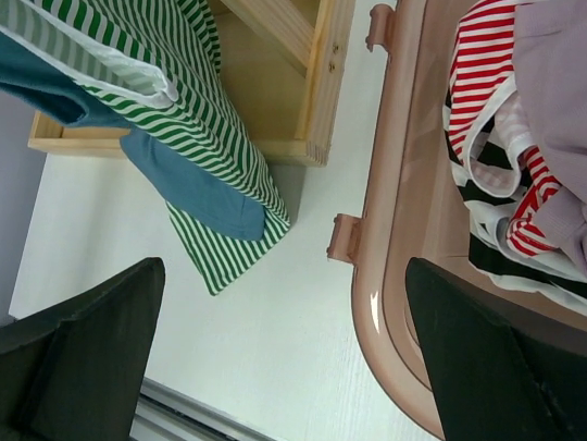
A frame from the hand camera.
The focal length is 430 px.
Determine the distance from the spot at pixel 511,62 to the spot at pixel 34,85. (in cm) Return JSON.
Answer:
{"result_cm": 34.6}
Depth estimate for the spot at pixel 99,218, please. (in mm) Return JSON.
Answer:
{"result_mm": 680}
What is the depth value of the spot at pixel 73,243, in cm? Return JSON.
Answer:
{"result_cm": 70.6}
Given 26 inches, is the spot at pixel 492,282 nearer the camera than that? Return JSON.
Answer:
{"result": true}
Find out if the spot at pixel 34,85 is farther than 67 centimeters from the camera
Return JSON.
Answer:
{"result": false}
